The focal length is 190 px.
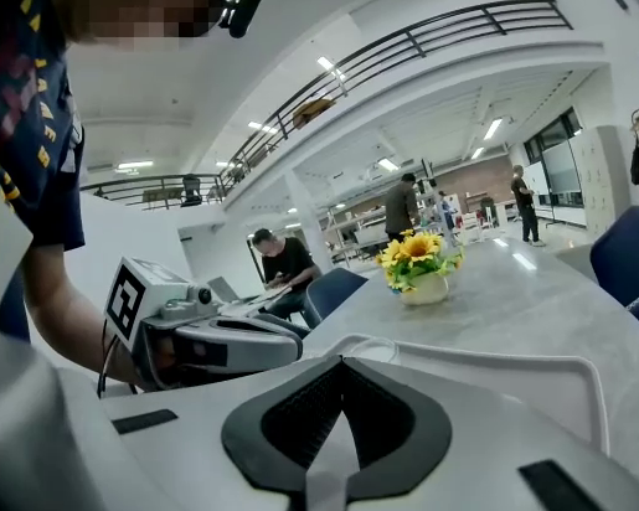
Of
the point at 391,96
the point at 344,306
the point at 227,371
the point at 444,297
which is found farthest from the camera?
the point at 391,96

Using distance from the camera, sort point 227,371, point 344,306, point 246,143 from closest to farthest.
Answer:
point 227,371, point 344,306, point 246,143

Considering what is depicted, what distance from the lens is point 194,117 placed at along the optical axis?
4174 mm

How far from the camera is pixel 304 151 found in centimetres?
284.9

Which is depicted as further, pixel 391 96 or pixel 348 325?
pixel 391 96

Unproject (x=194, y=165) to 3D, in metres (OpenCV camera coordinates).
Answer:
(-4.352, -3.096, 5.646)

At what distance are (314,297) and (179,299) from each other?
1.969ft

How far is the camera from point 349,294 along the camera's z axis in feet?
2.726

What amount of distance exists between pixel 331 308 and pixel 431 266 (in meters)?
0.454

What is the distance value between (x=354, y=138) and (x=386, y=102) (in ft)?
2.412

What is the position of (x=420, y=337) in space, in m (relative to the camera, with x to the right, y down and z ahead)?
(0.185, 0.154, 0.298)

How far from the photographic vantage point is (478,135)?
127.91 inches

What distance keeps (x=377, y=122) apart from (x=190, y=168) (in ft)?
21.312

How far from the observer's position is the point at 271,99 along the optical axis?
463.0 centimetres

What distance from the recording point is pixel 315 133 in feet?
8.664

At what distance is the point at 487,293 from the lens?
322 mm

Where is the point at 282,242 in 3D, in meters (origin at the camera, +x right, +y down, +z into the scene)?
(-0.338, -0.119, 1.698)

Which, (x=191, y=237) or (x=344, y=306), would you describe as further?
(x=191, y=237)

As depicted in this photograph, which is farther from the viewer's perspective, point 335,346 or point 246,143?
point 246,143

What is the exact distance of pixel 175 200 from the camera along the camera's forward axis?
4.146 meters

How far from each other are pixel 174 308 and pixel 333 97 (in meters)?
3.789

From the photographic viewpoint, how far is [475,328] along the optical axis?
246 millimetres

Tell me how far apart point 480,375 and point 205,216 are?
512.4cm
